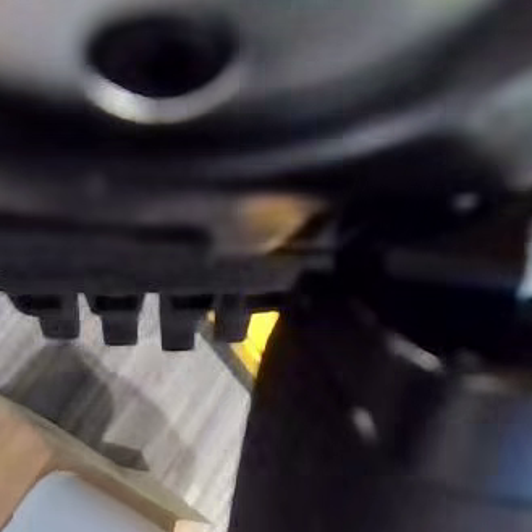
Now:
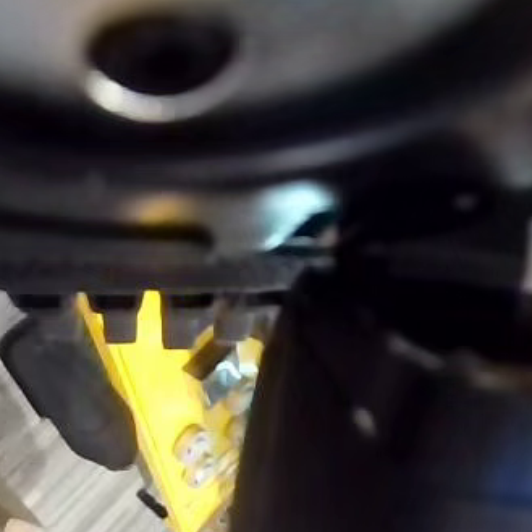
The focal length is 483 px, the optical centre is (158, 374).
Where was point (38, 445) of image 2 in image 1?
[184, 441]
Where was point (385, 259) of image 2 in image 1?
on the gripper
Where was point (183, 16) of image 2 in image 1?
on the gripper
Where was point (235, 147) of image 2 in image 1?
on the gripper
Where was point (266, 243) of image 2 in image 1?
on the gripper
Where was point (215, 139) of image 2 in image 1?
on the gripper
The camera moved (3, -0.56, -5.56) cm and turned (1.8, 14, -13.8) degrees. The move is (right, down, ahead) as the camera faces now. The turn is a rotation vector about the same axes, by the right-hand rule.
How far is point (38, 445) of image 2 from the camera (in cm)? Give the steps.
Match in image 1: (184, 441)
Lens distortion: small
Corrected for the turn = (184, 441) rotated by (-1.8, -14, 13.8) degrees = (47, 448)
Parallax in x = 47 - 38 = 9 px, too small to triangulate
Estimated depth ≈ 118.9 cm
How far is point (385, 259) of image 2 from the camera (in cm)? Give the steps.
Match in image 1: it moves with the camera, so can't triangulate
Estimated depth ≈ 4.9 cm
